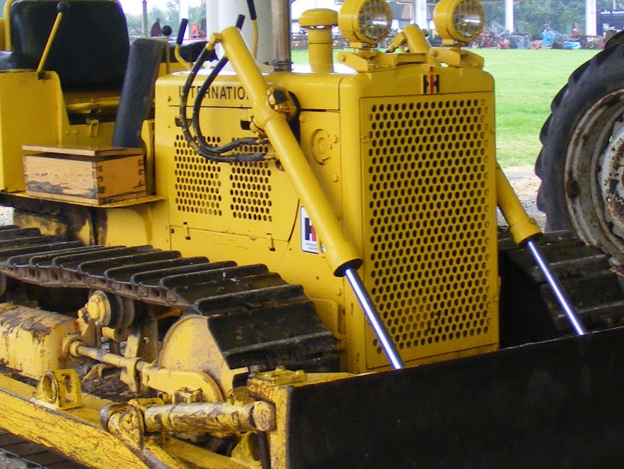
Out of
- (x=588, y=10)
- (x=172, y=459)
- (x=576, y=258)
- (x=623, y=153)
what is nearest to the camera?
(x=172, y=459)

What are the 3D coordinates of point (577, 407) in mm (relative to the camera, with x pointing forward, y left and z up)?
(4096, -857, -556)

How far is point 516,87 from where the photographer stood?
1121 inches

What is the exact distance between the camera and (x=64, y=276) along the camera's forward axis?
5.31 meters

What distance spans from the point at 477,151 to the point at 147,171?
1.50 metres

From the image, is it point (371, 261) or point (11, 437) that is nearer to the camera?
point (371, 261)

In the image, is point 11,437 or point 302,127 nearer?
point 302,127

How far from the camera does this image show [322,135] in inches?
182

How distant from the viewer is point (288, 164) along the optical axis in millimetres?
4507

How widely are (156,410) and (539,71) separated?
30115mm

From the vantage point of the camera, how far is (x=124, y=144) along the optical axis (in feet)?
19.2

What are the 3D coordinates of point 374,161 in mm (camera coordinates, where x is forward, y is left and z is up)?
(4564, -223, 260)

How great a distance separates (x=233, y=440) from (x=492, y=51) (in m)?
41.9

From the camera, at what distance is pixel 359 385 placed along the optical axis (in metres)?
3.68

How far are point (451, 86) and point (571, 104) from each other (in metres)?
2.73

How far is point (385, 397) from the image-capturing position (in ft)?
12.2

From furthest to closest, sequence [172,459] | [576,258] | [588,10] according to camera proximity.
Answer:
[588,10]
[576,258]
[172,459]

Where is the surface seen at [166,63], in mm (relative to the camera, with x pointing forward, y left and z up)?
(6015, 672, 792)

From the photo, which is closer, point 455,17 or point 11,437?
point 455,17

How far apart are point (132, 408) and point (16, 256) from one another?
1.36m

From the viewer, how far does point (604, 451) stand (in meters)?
4.13

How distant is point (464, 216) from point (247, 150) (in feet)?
2.82

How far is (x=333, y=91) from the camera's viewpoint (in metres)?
4.56
